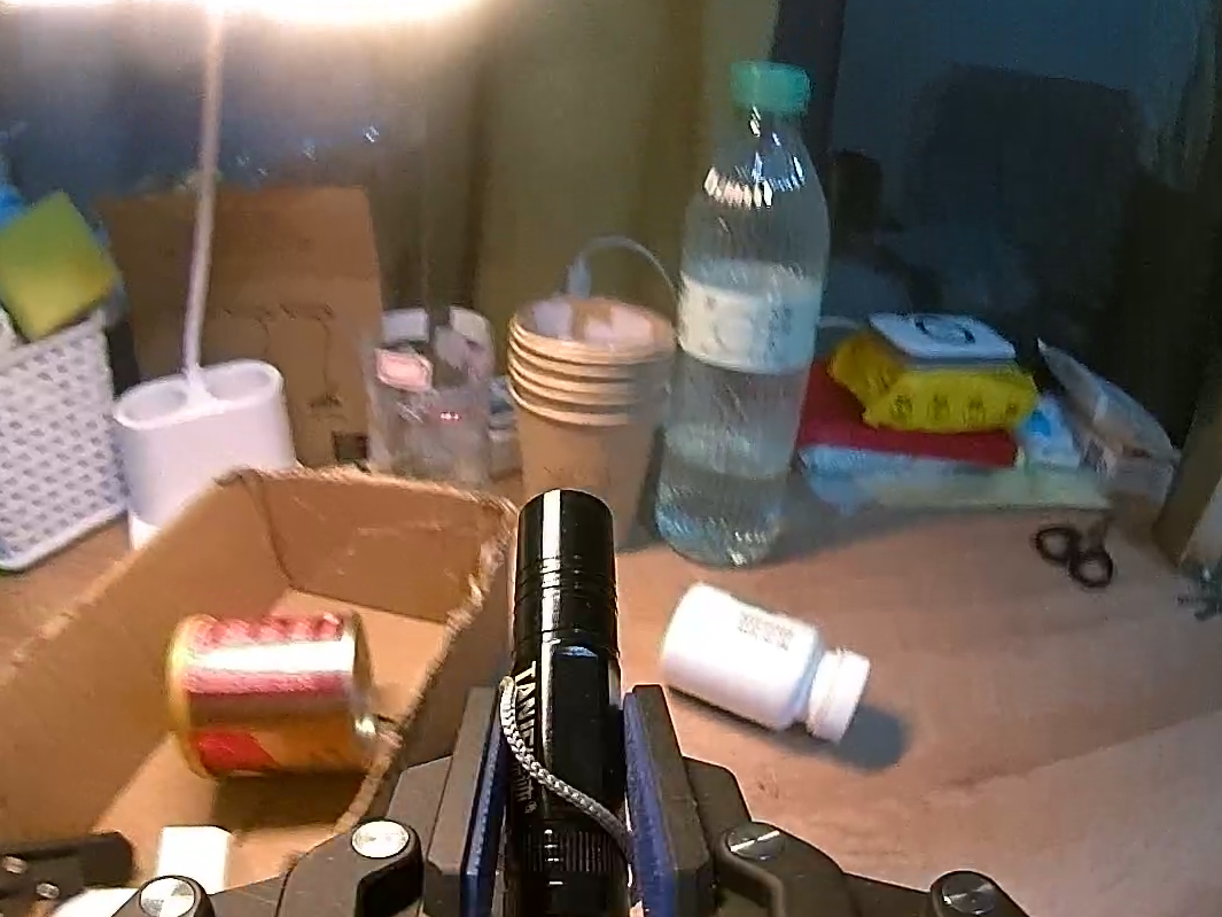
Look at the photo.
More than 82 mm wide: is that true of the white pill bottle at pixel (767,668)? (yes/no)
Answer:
no
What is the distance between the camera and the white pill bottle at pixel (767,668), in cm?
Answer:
24.4
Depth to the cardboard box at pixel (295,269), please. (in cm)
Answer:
32.3
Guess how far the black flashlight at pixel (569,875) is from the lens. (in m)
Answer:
0.096
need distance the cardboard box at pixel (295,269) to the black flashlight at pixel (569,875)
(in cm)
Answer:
31.9
